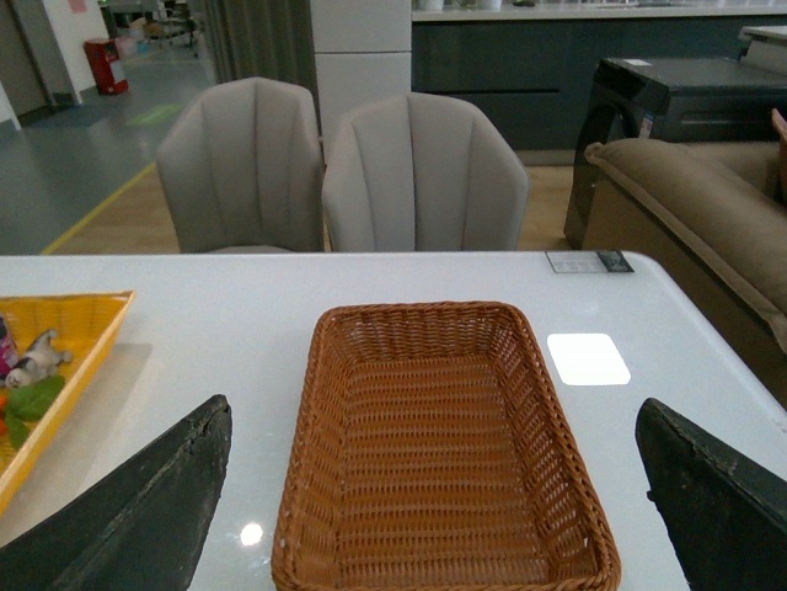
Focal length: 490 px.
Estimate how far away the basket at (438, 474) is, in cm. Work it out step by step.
Physical span: about 24.4 cm
Edge pixels: (293, 446), (576, 446)
Apparent span = 576 - 293 = 283 px
Depth = focal length * physical span / apparent span = 490 * 24.4 / 283 = 42.2 cm
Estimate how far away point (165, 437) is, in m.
0.08
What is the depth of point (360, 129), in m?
1.07
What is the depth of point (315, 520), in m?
0.39
